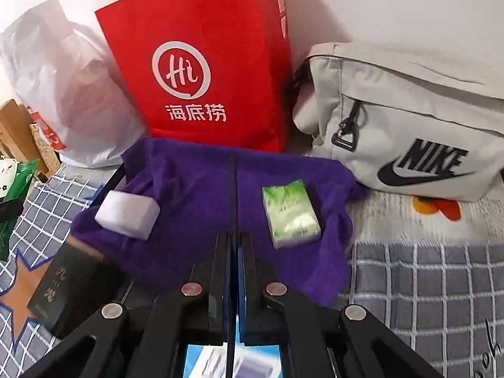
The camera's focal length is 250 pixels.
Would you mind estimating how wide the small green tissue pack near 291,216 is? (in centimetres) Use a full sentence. To grasp the small green tissue pack near 291,216, the gripper must open about 5.3 centimetres.
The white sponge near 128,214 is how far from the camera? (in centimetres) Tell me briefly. The white sponge near 128,214 sits 30.3 centimetres from the camera.
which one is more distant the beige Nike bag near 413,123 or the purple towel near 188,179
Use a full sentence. Of the pair the beige Nike bag near 413,123 and the purple towel near 188,179, the one farther out is the purple towel.
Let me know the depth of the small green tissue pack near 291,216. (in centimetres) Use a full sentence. Relative to the camera, the small green tissue pack near 291,216 sits at a depth of 27.1 centimetres.
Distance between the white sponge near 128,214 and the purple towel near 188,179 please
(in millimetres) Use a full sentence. The straight-line distance between the white sponge near 128,214 and the purple towel near 188,179 is 107 millimetres.
